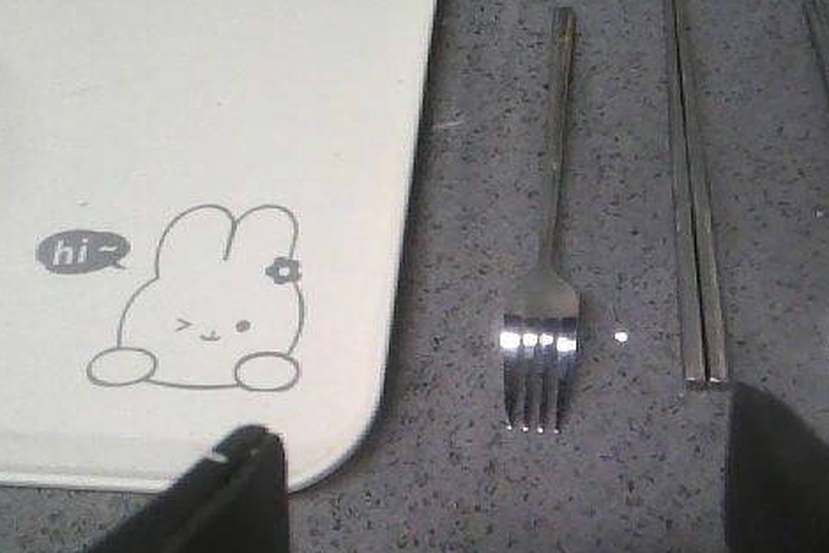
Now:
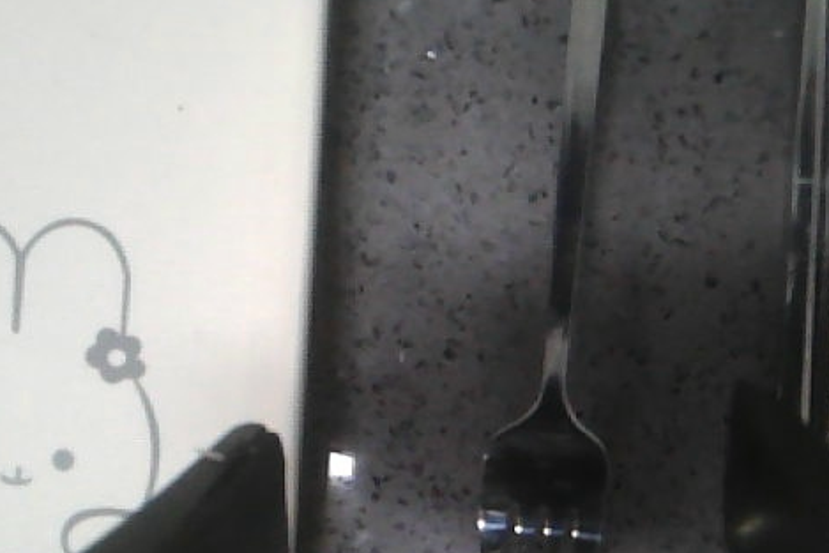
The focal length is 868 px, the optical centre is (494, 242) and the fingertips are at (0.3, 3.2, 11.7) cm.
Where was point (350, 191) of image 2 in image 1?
[427, 194]
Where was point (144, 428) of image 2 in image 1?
[296, 307]
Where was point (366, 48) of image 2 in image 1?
[439, 131]
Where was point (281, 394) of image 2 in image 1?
[382, 285]
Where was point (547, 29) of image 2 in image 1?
[535, 122]
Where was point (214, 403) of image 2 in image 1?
[341, 291]
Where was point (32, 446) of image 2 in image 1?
[224, 319]
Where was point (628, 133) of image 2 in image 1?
[582, 165]
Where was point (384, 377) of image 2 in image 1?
[442, 284]
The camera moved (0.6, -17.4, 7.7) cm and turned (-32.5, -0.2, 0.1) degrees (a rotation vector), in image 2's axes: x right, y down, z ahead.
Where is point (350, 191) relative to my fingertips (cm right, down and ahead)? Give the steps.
In image 1: (427, 194)
Lens distortion: small
With the camera's turn undone = (427, 194) rotated by (32.5, 0.2, -0.1) degrees = (415, -381)
Disparity in y = -381 - 191 = -572 px
Pixels from centre = -381 - 242 = -623 px
Depth = (focal length · move down - pixels from centre · move ahead) / disparity = (868 · (-17.4) - (-623) · 7.7) / (-572) = (-15103.2 - (-4797.1)) / (-572) = -10306.1 / (-572) = 18.0 cm
Right of the camera = (x - centre x) · depth / focal length = (350 - 494) · 18.0 / 868 = -3.0 cm
Down from the camera = (y - centre y) · depth / focal length = (191 - 242) · 18.0 / 868 = -1.1 cm
Offset = (right, down, depth) - fingertips = (-3.0, -1.1, 18.0) - (0.3, 3.2, 11.7) = (-3.3, -4.3, 6.3) cm
Would closing now pinch that exact spot? no
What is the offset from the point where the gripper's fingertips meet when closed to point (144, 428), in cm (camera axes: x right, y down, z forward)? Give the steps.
In image 1: (296, 307)
Lens distortion: small
With the camera's turn undone = (296, 307) rotated by (32.5, 0.2, -0.1) degrees = (273, -223)
Disparity in y = -223 - 428 = -651 px
Pixels from centre = -223 - 242 = -465 px
Depth = (focal length · move down - pixels from centre · move ahead) / disparity = (868 · (-17.4) - (-465) · 7.7) / (-651) = (-15103.2 - (-3580.5)) / (-651) = -11522.7 / (-651) = 17.7 cm
Right of the camera = (x - centre x) · depth / focal length = (144 - 494) · 17.7 / 868 = -7.1 cm
Down from the camera = (y - centre y) · depth / focal length = (428 - 242) · 17.7 / 868 = 3.8 cm
Offset = (right, down, depth) - fingertips = (-7.1, 3.8, 17.7) - (0.3, 3.2, 11.7) = (-7.4, 0.6, 6.0) cm
Would closing now pinch that exact spot? no
